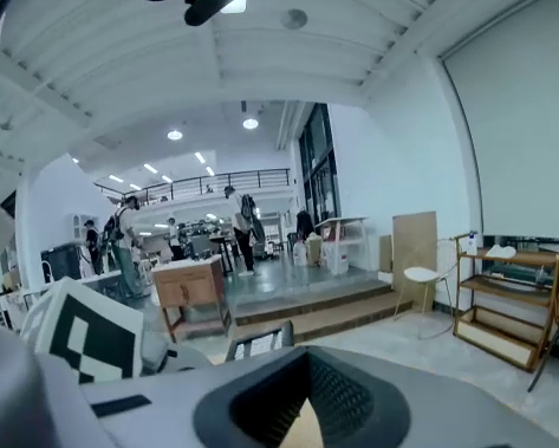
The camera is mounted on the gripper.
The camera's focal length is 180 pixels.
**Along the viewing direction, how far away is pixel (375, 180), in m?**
Maybe 2.27 metres.

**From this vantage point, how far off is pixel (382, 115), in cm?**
195 centimetres or so.

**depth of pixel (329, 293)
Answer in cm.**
Roughly 183 centimetres from the viewpoint.

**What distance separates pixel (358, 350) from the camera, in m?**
About 1.01 metres from the camera.

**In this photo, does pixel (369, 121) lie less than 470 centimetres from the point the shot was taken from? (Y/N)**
Y.

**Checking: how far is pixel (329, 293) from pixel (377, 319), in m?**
Estimated: 0.61 metres.

